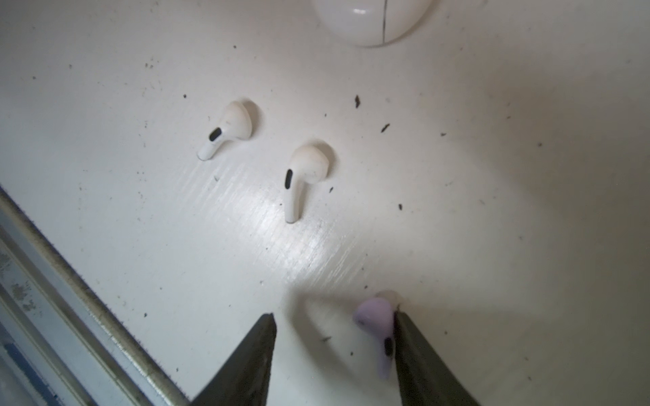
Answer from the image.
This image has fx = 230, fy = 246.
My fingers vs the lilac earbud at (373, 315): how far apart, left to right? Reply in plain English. With respect to the gripper tips, the lateral displacement of the lilac earbud at (373, 315) is 1.7 centimeters right.
